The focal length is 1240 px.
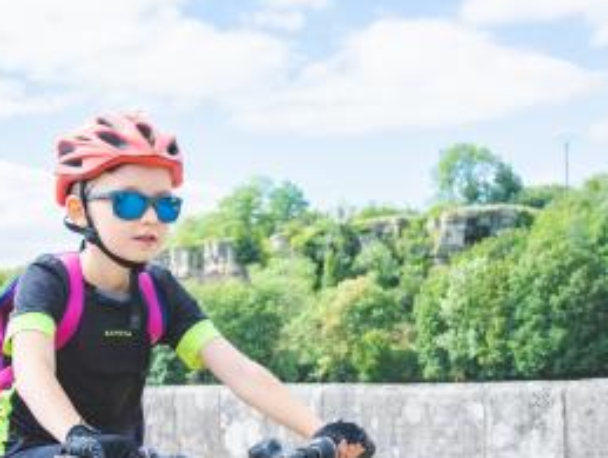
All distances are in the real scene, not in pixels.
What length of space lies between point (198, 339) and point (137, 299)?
0.58ft

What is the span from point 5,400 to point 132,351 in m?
0.31

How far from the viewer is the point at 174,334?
2.89 m

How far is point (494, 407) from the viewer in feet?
25.0

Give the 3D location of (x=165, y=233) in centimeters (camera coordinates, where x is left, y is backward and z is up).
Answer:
(30, -272, -1)

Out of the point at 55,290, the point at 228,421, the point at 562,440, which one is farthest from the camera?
the point at 228,421

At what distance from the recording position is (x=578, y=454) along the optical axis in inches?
281

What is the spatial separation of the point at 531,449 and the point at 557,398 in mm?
343

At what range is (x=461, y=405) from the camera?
7817mm

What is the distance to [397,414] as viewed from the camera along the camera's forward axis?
8.14m

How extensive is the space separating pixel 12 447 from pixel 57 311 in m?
0.36

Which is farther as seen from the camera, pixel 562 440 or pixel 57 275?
pixel 562 440

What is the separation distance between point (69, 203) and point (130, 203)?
6.7 inches

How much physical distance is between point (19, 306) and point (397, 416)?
574cm

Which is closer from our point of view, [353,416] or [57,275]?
[57,275]

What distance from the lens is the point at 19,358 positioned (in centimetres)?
255

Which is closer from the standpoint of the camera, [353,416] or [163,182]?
[163,182]

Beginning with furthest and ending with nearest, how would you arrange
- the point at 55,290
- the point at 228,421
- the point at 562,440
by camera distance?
the point at 228,421 > the point at 562,440 > the point at 55,290

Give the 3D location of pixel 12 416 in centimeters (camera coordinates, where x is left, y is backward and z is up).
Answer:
(66, -277, -43)

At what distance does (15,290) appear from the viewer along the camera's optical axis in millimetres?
2714

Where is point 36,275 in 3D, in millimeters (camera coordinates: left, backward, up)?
(581, -2665, -102)

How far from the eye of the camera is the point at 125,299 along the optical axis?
110 inches

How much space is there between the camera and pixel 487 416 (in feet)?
25.1
